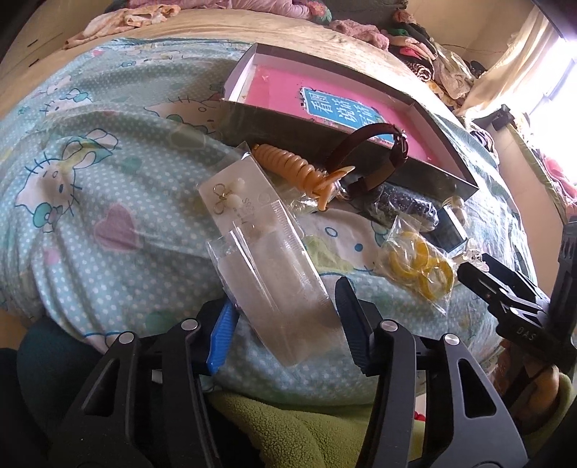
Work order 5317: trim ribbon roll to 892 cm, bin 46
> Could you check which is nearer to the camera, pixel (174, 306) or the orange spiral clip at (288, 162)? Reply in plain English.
Pixel (174, 306), it seems.
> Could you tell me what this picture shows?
A black gripper reaches over a patterned cloth holding a clear ridged object, small packaged accessories and an open box with a pink inside.
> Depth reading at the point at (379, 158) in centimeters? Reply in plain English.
Estimated at 17 centimetres.
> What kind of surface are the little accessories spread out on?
They are lying on a light blue patterned cloth with polka dots, hearts and cartoon animals.
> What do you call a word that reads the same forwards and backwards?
A palindrome
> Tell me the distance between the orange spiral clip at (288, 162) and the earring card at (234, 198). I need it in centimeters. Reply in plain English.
Roughly 4 centimetres in a straight line.
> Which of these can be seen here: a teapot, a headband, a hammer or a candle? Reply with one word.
Headband
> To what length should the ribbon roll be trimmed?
The ribbon roll should be trimmed to 892 cm.
